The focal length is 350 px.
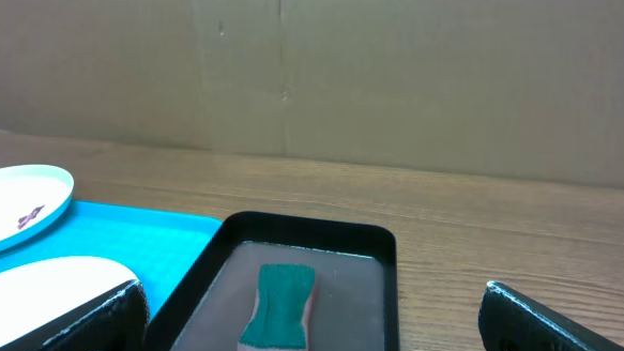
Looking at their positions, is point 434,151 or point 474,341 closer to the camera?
point 474,341

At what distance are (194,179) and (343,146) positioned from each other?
0.860 ft

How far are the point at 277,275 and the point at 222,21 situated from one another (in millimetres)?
434

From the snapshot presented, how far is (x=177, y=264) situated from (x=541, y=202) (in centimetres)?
51.0

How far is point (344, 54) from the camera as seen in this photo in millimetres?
548

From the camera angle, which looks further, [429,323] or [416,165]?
[416,165]

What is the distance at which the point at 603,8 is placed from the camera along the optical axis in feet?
1.481

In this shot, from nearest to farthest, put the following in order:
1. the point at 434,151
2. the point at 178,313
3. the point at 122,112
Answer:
the point at 178,313 → the point at 434,151 → the point at 122,112

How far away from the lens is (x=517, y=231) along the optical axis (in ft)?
1.466

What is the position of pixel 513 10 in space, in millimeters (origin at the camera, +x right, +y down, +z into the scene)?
(277, -228, 472)

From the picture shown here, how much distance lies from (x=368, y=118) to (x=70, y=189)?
0.451 m

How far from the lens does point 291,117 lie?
618 mm

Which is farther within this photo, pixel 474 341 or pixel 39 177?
pixel 39 177

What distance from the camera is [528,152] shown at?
1.848 feet

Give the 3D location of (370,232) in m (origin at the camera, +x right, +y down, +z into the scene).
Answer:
(0.064, 0.063, 0.381)

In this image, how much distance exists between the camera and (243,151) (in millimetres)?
673

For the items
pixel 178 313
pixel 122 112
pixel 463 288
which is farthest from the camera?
pixel 122 112

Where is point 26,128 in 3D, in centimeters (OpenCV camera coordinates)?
(-66.4, -10.8, 79.7)

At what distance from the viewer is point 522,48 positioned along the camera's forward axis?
0.492 metres

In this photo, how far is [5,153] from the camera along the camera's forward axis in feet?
2.149

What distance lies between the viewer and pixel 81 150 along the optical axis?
2.221 ft

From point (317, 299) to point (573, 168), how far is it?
1.625 ft

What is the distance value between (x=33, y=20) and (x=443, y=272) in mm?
827
